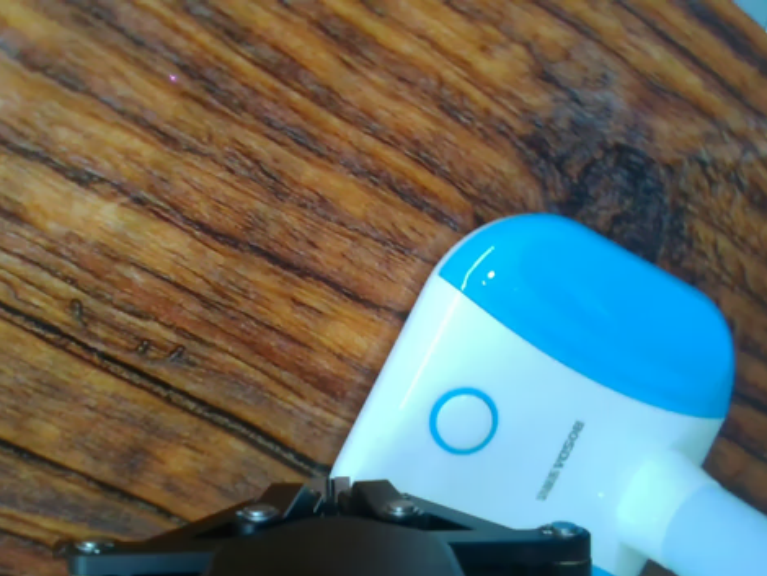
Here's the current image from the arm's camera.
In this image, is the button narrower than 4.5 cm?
Yes

